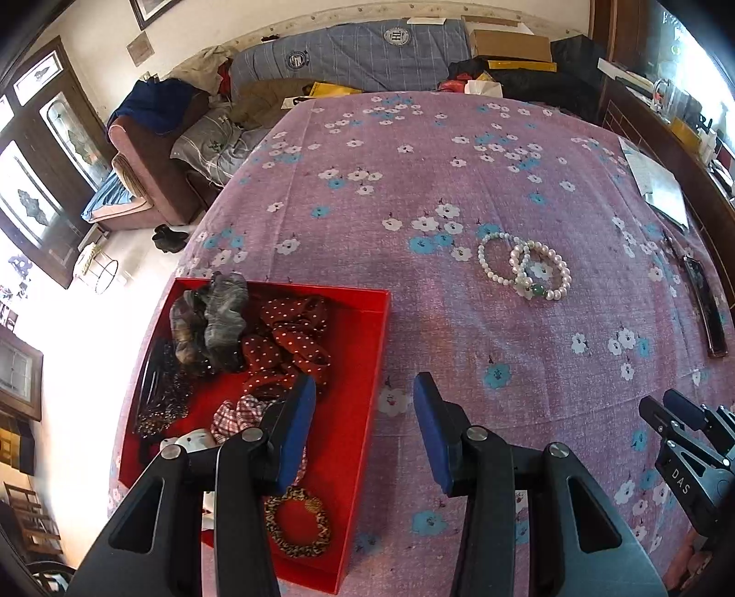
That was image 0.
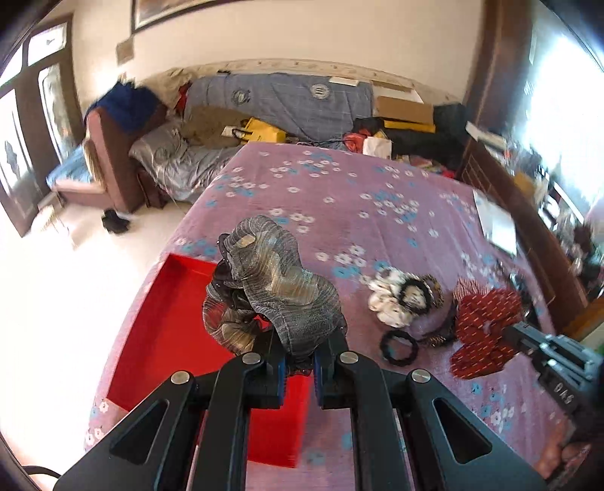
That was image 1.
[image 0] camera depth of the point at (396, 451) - 0.192 metres
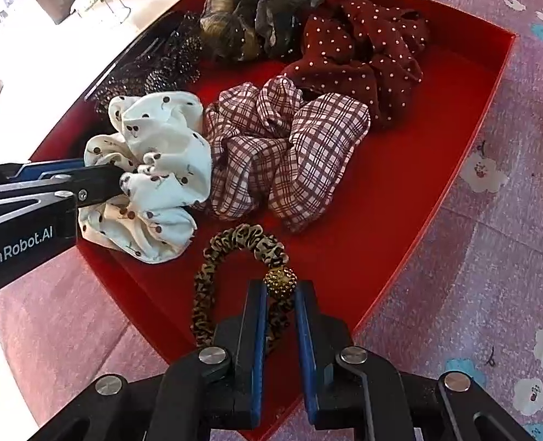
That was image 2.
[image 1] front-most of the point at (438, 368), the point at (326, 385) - The point at (326, 385)
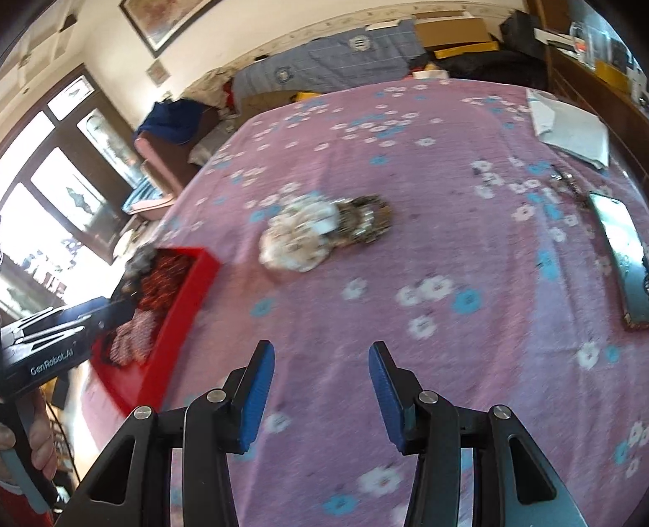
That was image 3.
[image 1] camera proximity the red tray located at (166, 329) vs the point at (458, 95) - The red tray located at (166, 329)
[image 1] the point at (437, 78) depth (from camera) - 1.159 metres
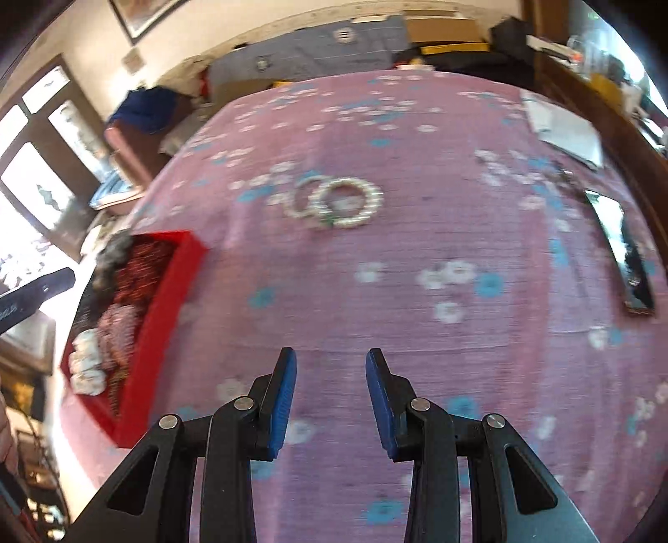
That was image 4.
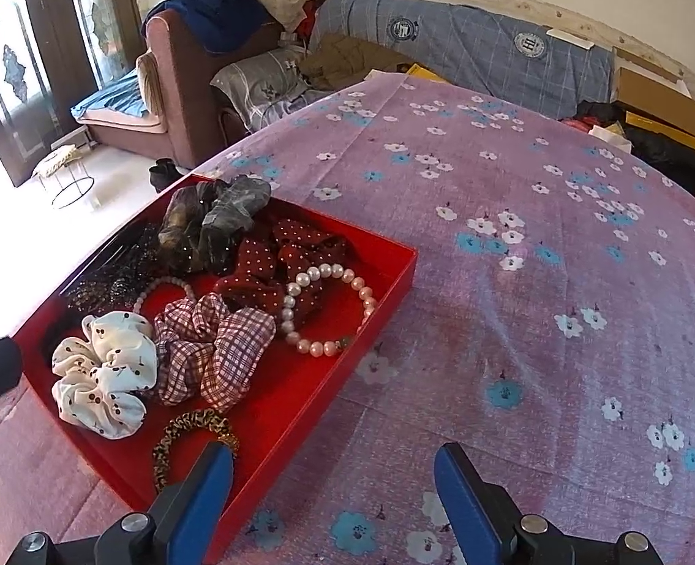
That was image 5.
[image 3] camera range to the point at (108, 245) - 2.583 metres
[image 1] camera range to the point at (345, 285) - 0.352 metres
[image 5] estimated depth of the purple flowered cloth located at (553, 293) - 0.284 metres
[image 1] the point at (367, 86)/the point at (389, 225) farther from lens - The point at (367, 86)
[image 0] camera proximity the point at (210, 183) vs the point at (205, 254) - The point at (205, 254)
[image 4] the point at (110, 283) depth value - 0.234 metres
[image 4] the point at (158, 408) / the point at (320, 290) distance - 0.196 metres
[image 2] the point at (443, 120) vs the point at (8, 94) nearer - The point at (443, 120)
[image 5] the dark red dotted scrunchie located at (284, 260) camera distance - 0.262 metres
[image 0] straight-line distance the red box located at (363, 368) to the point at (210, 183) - 1.619 metres
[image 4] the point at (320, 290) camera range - 0.206 metres
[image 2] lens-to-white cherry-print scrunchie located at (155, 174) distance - 0.137 metres
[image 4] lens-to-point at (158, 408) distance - 0.186 metres
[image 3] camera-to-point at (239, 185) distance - 0.425 metres
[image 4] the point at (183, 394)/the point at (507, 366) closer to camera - The point at (507, 366)
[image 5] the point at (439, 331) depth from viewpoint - 0.257 metres
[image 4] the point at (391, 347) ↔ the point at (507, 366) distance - 0.088 metres
